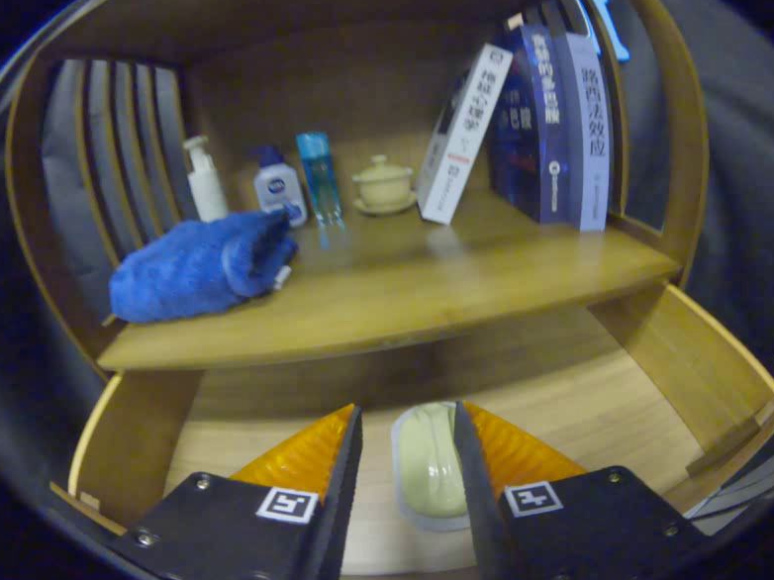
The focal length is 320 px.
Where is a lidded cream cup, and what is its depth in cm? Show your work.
Location: (384, 184)
Edge pixels: (356, 186), (413, 183)
Apparent size = sqrt((413 - 356)**2 + (186 - 183)**2) = 57 px
True size ~ 7.1 cm
Depth = focal length * true size / apparent size = 320 * 7.1 / 57 = 39.9 cm
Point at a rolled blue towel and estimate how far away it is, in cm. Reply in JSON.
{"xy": [202, 263], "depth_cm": 21.3}
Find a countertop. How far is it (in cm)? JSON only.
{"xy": [449, 283], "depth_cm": 23.6}
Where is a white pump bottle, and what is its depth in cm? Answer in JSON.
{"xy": [205, 179], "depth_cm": 34.6}
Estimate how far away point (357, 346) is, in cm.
19.2
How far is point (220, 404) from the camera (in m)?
0.27
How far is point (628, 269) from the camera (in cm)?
22.0
